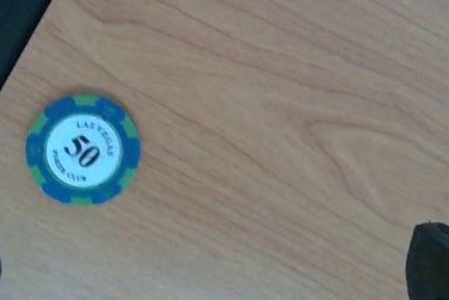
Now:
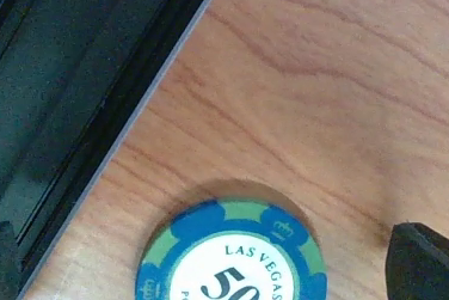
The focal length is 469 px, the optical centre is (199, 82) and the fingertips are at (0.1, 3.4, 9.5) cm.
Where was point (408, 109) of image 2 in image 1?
[180, 41]
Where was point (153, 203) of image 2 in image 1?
[34, 100]
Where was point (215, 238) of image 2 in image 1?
[70, 117]
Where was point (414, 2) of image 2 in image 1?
out of view
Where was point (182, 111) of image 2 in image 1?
[48, 46]
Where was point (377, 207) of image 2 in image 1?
[168, 99]
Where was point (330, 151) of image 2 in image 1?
[136, 66]
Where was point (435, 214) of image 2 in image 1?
[203, 103]
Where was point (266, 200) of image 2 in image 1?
[99, 95]
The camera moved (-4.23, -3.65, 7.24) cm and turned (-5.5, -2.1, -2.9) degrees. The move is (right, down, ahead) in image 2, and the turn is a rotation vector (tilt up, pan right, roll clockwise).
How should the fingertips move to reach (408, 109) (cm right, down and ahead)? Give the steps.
In image 1: (180, 41)
Lens distortion: small
Without the rotation = (180, 41) rotated by (5.5, 2.1, 2.9) degrees = (200, -5)
Disparity in x = 200 - 408 = -208 px
Pixels from centre = 200 - 199 = 1 px
Depth = (focal length × move right - pixels from centre × move ahead) / disparity = (469 × (-4.23) - 1 × 7.24) / (-208) = (-1983.87 - 7.24) / (-208) = -1991.11 / (-208) = 9.6 cm
Right of the camera = (x - centre x) × depth / focal length = (408 - 199) × 9.6 / 469 = 4.3 cm
Down from the camera = (y - centre y) × depth / focal length = (109 - 82) × 9.6 / 469 = 0.6 cm
Offset = (right, down, depth) - fingertips = (4.3, 0.6, 9.6) - (0.1, 3.4, 9.5) = (4.2, -2.8, 0.1) cm
Is that point where the fingertips would close? no
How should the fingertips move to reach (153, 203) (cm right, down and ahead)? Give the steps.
In image 1: (34, 100)
Lens distortion: small
Without the rotation = (34, 100) rotated by (5.5, 2.1, 2.9) degrees = (53, 47)
Disparity in y = 47 - 203 = -156 px
Pixels from centre = 47 - 82 = -35 px
Depth = (focal length × move down - pixels from centre × move ahead) / disparity = (469 × (-3.65) - (-35) × 7.24) / (-156) = (-1711.85 - (-253.4)) / (-156) = -1458.45 / (-156) = 9.3 cm
Right of the camera = (x - centre x) × depth / focal length = (153 - 199) × 9.3 / 469 = -0.9 cm
Down from the camera = (y - centre y) × depth / focal length = (203 - 82) × 9.3 / 469 = 2.4 cm
Offset = (right, down, depth) - fingertips = (-0.9, 2.4, 9.3) - (0.1, 3.4, 9.5) = (-1.0, -1.0, -0.2) cm
Is that point where the fingertips would close? yes
